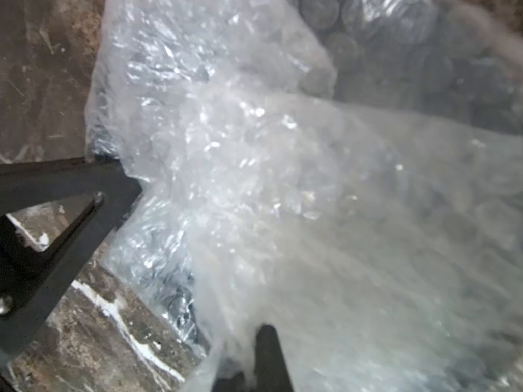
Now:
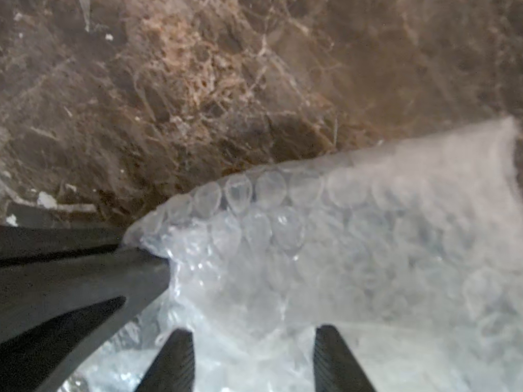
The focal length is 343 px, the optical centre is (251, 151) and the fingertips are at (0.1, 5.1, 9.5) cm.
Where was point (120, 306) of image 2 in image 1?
[101, 205]
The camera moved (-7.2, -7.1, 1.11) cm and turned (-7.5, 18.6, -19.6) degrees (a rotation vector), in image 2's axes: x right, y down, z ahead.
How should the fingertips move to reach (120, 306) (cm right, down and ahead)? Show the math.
In image 1: (101, 205)
Lens distortion: small
With the camera's turn undone = (101, 205) rotated by (7.5, -18.6, 19.6) degrees = (-62, 80)
Shift in y = 80 - 306 = -226 px
Pixels from centre = 80 - 151 = -71 px
Depth = (focal length * move down - pixels from centre * move ahead) / shift = (343 * (-7.1) - (-71) * 1.11) / (-226) = (-2435.3 - (-78.81)) / (-226) = -2356.49 / (-226) = 10.4 cm
Right of the camera ~ -4.0 cm
Down from the camera ~ 4.4 cm
From the fingertips = (right, down, depth) - fingertips = (-4.0, 4.4, 10.4) - (0.1, 5.1, 9.5) = (-4.1, -0.7, 0.9) cm
Between the fingers? maybe
